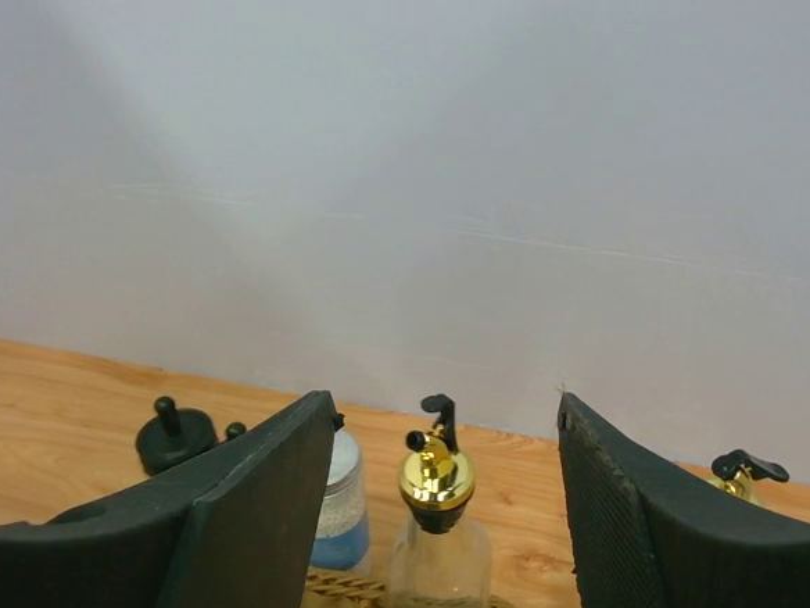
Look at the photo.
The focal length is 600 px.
[request] Report the depth value at the jar at [340, 554]. Tell me briefly.
[reply] From the lens, the jar at [340, 554] is about 45.9 centimetres away.
[request] If you want to line up with the jar at [340, 554], is it a left or a right move? Tell me briefly.
[reply] Aligning the TCP with the jar at [340, 554] requires a shift to the left.
